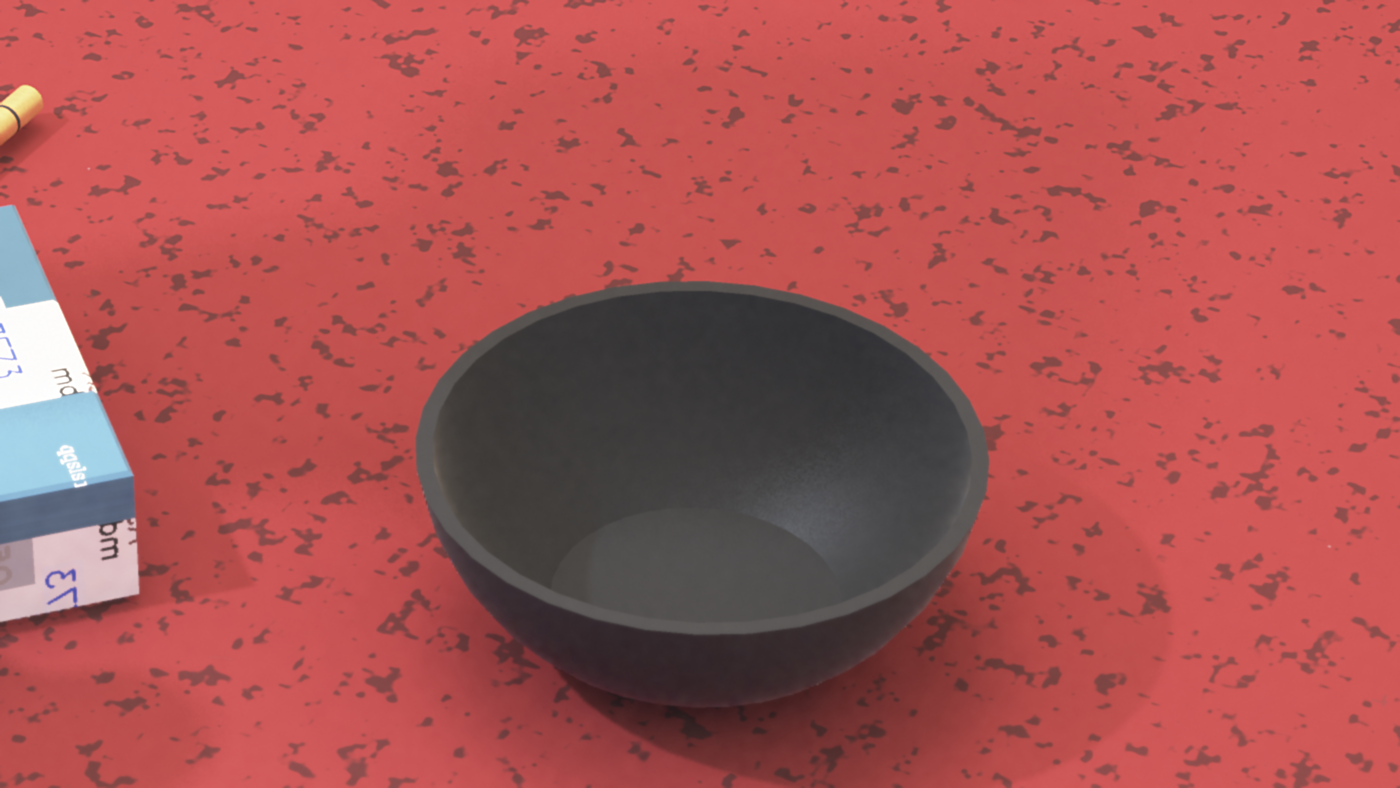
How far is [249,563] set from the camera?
2.811 feet

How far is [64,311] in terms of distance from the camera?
915 millimetres

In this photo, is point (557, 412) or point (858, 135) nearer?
point (557, 412)

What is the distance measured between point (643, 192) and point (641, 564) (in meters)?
0.121

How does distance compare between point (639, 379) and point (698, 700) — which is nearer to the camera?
point (698, 700)

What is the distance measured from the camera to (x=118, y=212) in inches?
37.06

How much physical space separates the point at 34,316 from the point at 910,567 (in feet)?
0.541

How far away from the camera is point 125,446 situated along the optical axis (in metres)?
0.882

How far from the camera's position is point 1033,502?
87.8 cm

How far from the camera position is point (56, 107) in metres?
0.970

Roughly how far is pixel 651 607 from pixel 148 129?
0.596ft

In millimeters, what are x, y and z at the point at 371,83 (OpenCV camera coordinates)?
(-67, -63, 980)

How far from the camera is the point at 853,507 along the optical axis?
858 millimetres

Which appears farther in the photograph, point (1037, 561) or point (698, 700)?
point (1037, 561)

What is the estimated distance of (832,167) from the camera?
96.2 cm

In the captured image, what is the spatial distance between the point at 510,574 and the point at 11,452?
97 millimetres

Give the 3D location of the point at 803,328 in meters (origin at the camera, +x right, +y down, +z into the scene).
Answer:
(0.019, -0.012, 0.862)
